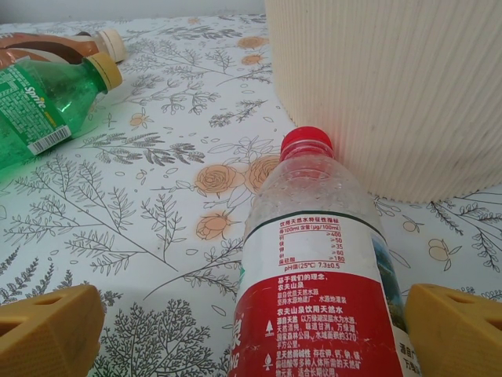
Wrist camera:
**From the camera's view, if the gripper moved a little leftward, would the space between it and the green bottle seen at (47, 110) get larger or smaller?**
smaller

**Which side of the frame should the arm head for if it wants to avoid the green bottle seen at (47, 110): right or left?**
right

